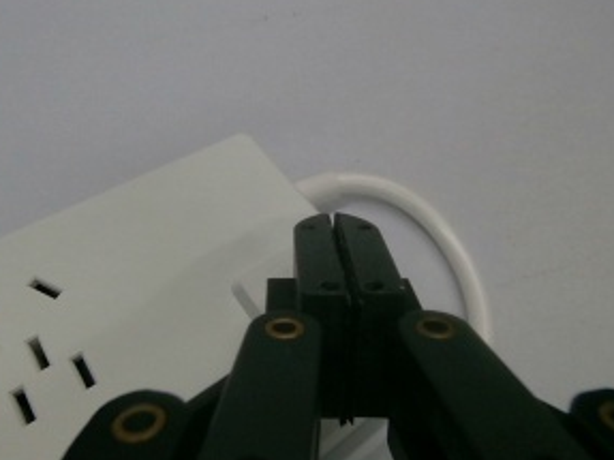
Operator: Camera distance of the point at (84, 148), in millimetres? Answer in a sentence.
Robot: From the viewpoint of this photo, the point at (84, 148) is 162 millimetres away.
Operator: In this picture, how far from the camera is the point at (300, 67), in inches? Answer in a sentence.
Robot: Seen from the camera, the point at (300, 67) lies at a depth of 7.9 inches.
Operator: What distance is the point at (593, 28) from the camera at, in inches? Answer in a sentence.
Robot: Relative to the camera, the point at (593, 28) sits at a depth of 9.8 inches.
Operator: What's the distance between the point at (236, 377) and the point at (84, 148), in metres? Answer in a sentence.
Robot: The Euclidean distance from the point at (236, 377) to the point at (84, 148) measures 0.132 metres.
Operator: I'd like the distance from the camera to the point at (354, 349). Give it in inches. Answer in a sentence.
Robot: The distance from the camera to the point at (354, 349) is 3.1 inches.
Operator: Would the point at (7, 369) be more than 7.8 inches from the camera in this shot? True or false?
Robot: false
